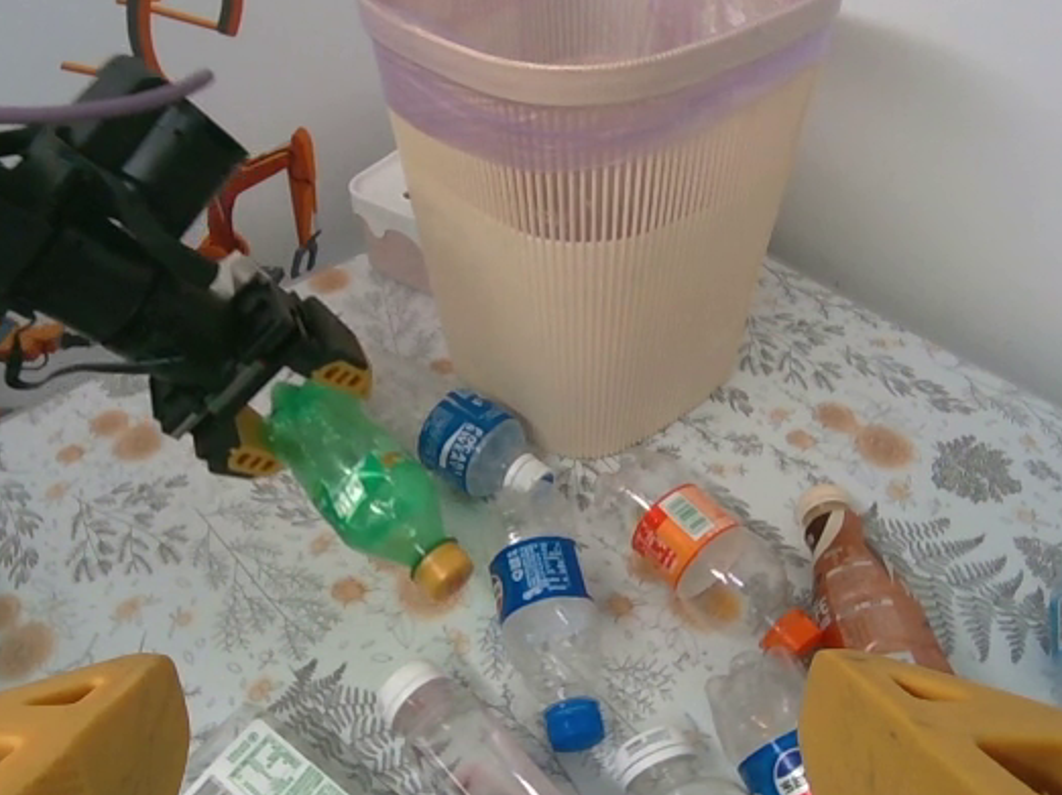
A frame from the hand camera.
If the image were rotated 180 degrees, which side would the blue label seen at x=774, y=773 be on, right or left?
Left.

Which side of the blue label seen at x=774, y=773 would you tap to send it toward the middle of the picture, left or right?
Right.

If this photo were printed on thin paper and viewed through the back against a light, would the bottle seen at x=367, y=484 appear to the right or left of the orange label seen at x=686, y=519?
Right.

